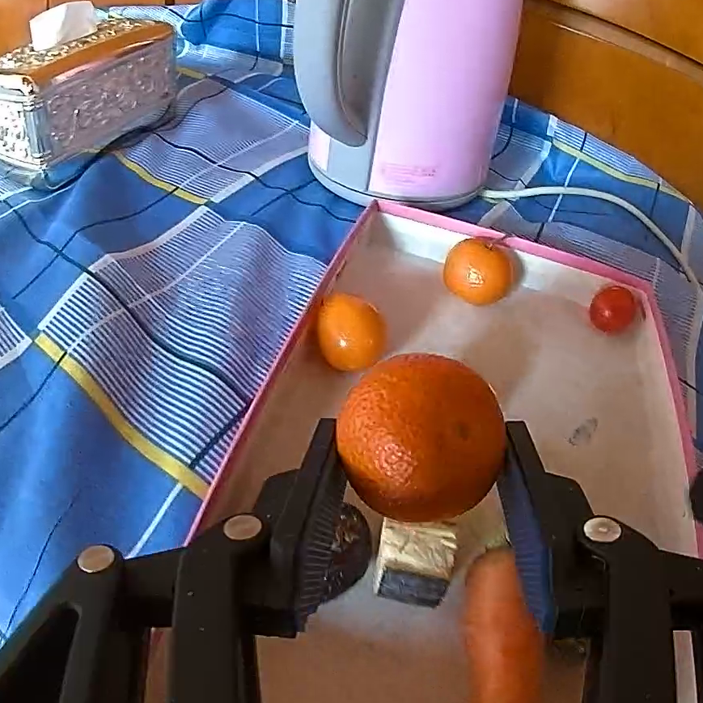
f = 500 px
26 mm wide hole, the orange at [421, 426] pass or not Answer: No.
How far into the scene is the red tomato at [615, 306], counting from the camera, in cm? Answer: Around 28.8 cm.
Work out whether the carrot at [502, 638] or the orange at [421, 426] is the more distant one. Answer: The carrot.
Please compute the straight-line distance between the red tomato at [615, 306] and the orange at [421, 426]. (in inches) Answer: Around 8.9 in.
